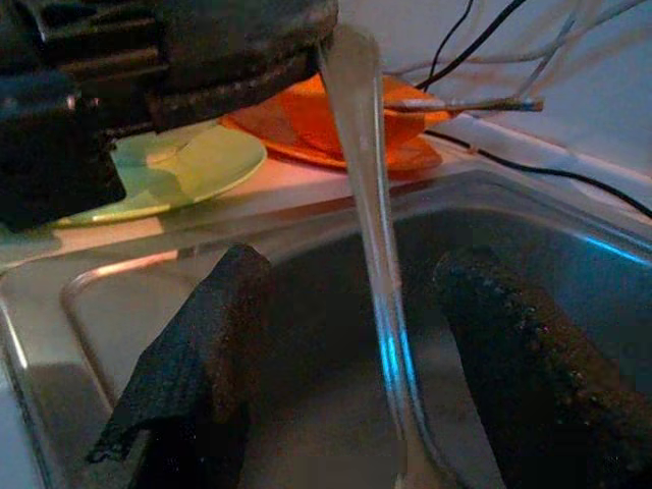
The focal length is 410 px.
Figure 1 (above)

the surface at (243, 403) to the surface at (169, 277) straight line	0.137 m.
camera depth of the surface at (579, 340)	0.066 m.
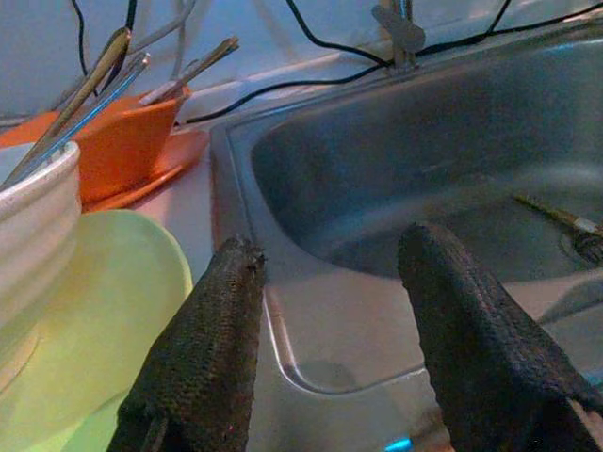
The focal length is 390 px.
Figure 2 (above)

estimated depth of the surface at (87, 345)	0.163 m.
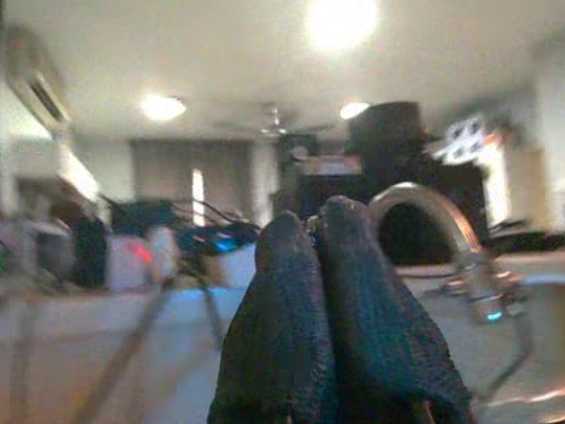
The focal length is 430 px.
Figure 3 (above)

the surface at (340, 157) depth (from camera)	0.770 m.
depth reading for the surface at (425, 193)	0.384 m.
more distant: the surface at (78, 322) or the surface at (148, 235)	The surface at (148, 235).
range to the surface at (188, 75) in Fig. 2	0.351 m.
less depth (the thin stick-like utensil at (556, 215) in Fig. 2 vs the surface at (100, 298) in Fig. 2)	The surface at (100, 298) in Fig. 2.
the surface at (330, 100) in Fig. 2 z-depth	0.457 m.
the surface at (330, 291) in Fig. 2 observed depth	0.167 m.
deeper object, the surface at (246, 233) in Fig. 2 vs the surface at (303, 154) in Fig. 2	The surface at (303, 154) in Fig. 2.
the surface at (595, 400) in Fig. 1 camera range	0.057 m.
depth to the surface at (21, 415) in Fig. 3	0.431 m.
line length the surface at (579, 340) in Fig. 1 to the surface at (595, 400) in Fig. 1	0.011 m.
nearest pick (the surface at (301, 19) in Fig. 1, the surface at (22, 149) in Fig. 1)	The surface at (22, 149) in Fig. 1.
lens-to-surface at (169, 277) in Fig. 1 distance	0.197 m.
